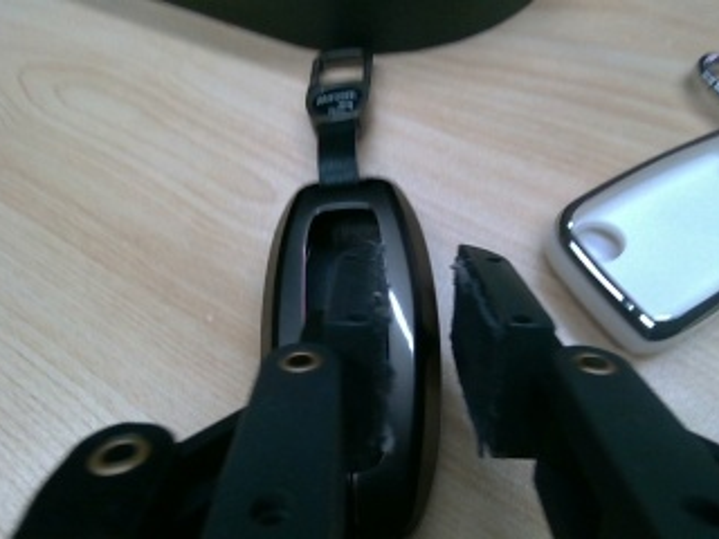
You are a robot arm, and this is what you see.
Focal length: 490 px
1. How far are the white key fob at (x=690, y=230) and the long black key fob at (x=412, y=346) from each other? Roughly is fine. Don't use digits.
eight centimetres
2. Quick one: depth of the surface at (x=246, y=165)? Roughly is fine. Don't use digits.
sixteen centimetres
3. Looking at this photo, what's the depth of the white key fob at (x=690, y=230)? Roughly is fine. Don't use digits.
twelve centimetres
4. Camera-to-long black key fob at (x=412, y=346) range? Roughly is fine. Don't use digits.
nine centimetres
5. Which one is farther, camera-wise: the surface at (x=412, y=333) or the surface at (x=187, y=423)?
the surface at (x=187, y=423)
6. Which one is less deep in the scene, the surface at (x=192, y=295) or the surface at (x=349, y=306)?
the surface at (x=349, y=306)
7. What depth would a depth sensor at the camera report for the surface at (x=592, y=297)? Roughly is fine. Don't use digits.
eleven centimetres
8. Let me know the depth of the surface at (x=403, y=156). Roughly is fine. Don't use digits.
fifteen centimetres
